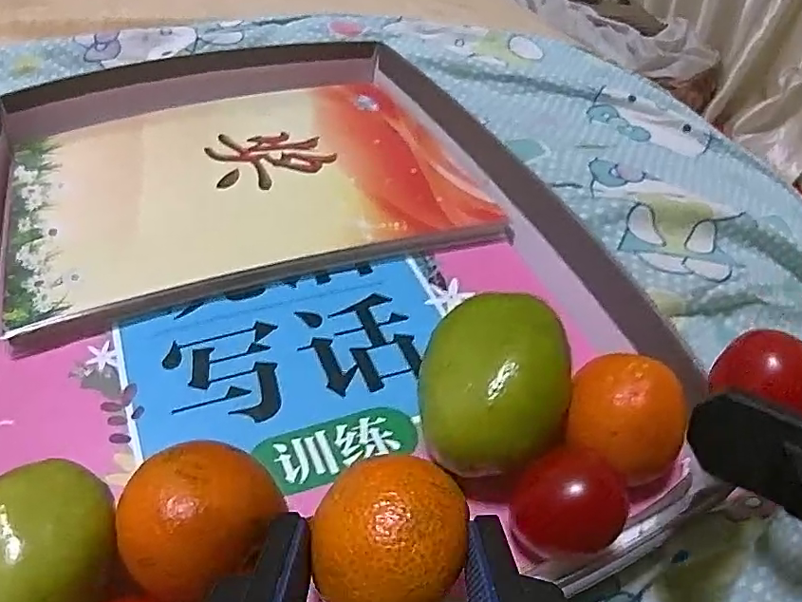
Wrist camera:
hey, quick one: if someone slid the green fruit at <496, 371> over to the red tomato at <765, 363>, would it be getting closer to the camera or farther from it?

Closer

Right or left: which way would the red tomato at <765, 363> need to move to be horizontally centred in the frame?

Left

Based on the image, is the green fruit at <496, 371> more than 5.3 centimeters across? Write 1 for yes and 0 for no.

0

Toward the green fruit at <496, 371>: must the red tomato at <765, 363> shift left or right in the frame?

Left

